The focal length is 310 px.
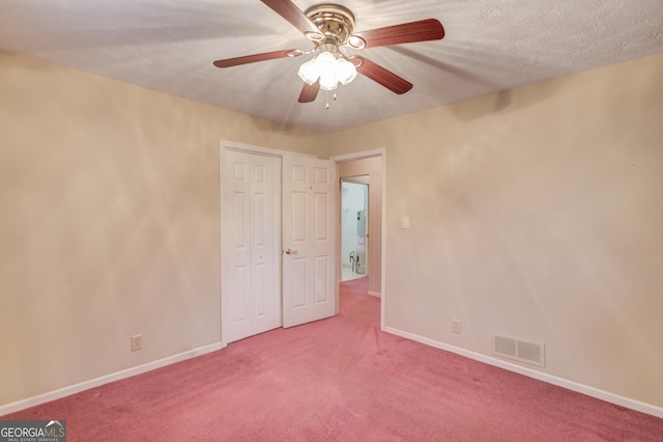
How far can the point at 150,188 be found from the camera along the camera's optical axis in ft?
8.82

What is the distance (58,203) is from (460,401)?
10.7 feet

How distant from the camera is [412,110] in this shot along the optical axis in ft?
10.7

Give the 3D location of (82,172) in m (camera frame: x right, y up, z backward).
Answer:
(-1.91, 0.37, -2.36)

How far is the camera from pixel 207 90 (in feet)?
8.85

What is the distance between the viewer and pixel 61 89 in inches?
89.4

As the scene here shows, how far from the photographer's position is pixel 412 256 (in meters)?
3.35

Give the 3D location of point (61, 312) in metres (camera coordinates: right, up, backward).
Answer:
(-1.99, -0.68, -2.28)

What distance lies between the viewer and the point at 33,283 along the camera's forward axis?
7.15 ft

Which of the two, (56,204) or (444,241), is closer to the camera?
(56,204)

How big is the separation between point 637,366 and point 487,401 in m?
1.05

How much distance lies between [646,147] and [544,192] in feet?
2.11

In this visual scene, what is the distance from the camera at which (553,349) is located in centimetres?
247

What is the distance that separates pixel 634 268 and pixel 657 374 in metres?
0.71

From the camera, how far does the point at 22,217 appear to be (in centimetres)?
214

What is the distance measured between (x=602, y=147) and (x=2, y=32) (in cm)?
403

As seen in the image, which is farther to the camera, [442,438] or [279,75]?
[279,75]

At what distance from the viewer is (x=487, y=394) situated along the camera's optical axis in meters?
2.32

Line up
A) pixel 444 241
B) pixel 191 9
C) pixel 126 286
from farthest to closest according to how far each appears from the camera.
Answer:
pixel 444 241
pixel 126 286
pixel 191 9

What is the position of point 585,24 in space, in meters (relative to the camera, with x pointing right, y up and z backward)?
(1.44, 1.12, -1.75)

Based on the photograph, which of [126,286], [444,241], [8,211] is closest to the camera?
[8,211]

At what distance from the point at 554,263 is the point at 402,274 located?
1.41 metres

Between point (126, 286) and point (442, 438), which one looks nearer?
point (442, 438)
